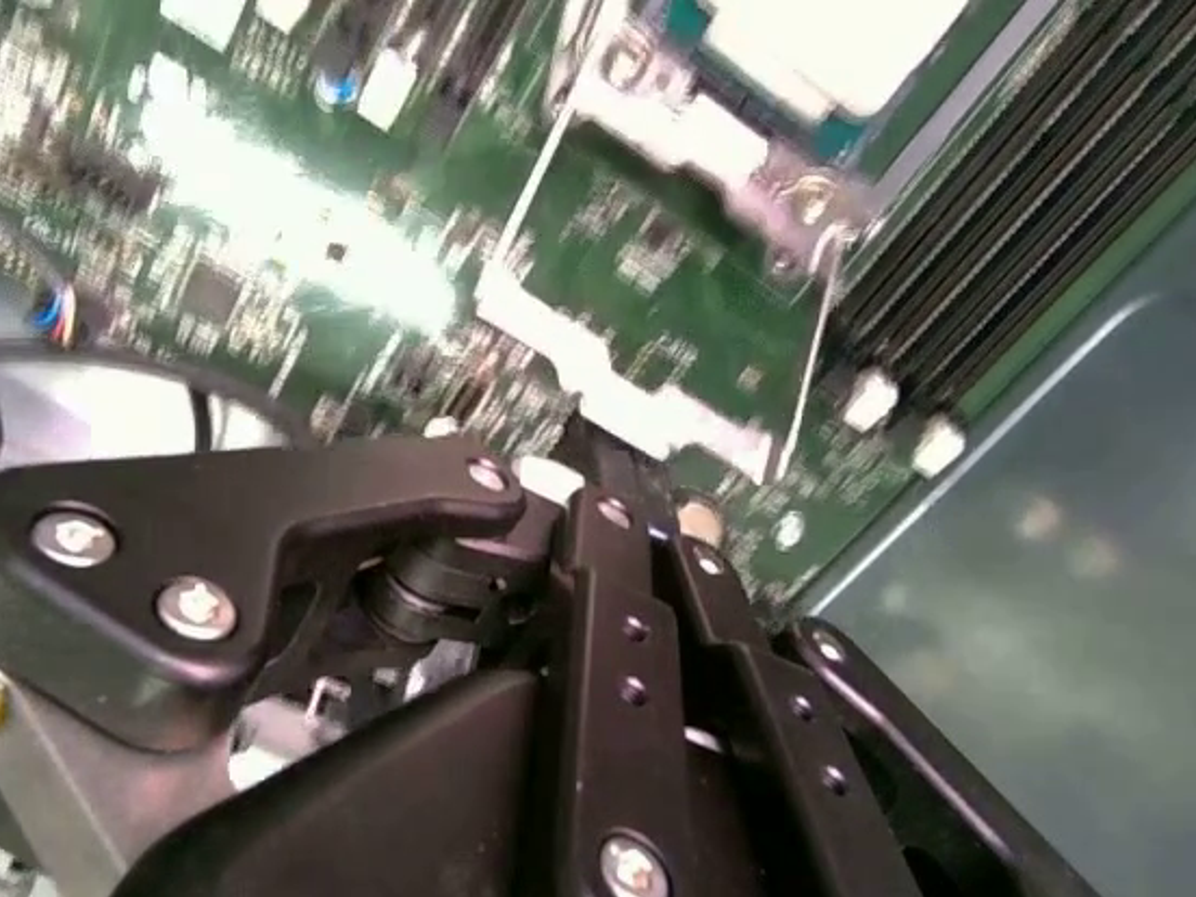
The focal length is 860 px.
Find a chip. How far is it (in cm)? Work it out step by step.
Position in the image: (211, 293)
Edge pixels: (186, 282), (234, 306)
Span in the image = √((234 - 186)² + (306 - 282)²) = 54 px
Actual span ≈ 1.1 cm
Distance from the camera = focal length × actual span / span in the image = 860 × 1.1 / 54 = 17.5 cm
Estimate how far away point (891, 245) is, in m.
0.18
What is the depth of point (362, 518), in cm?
9.5
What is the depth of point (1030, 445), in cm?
18.7
